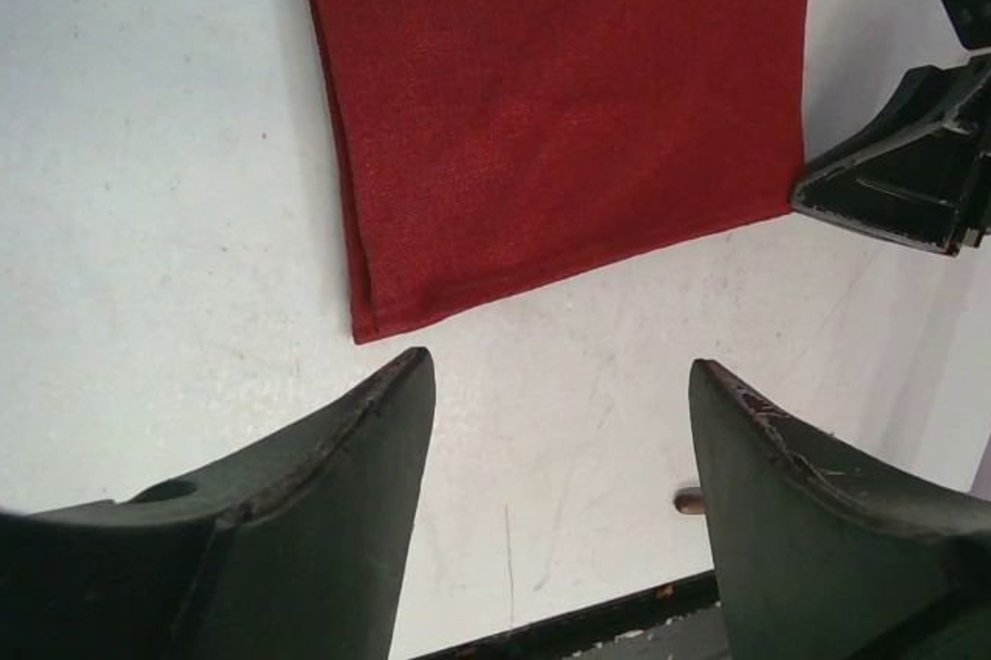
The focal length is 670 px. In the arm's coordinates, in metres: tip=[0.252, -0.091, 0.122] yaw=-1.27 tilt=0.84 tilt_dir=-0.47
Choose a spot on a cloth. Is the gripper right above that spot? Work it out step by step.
Cloth: pixel (561, 53)
Where the gripper would land: (371, 267)
Offset right in the picture ≈ 0.084 m
Offset up in the picture ≈ 0.071 m
Picture right, in the arm's axes = (cos(yaw), sin(yaw)) = (cos(-1.27), sin(-1.27)) = (0.296, -0.955)
Picture up, in the arm's axes = (-sin(yaw), cos(yaw)) = (0.955, 0.296)
Move = offset right × picture right + offset up × picture up = 0.084 × (0.296, -0.955) + 0.071 × (0.955, 0.296) = (0.093, -0.059) m
Goal = tip + move = (0.252, -0.091) + (0.093, -0.059) = (0.345, -0.150) m
Distance to move = √(0.093² + (-0.059)²) = 0.110 m
Lined up (within 0.02 m)? 0.110 ≥ 0.02, so no
